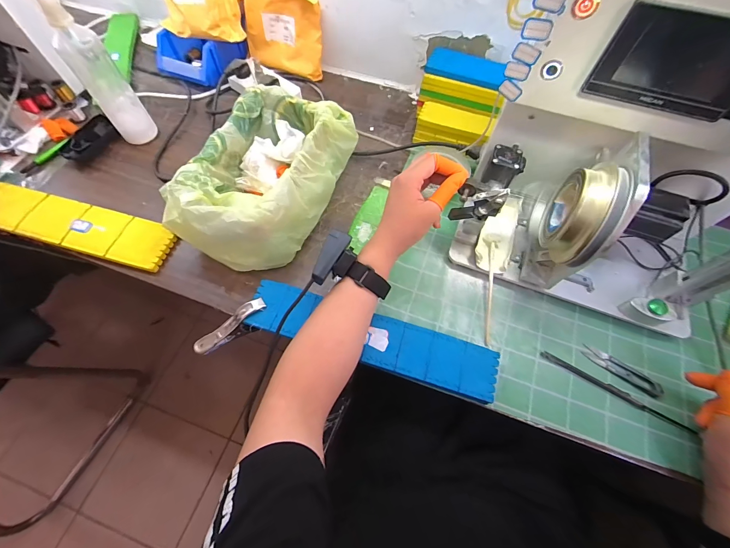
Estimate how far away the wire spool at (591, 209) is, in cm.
37.1
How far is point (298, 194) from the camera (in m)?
0.453
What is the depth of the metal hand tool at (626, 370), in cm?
43.6
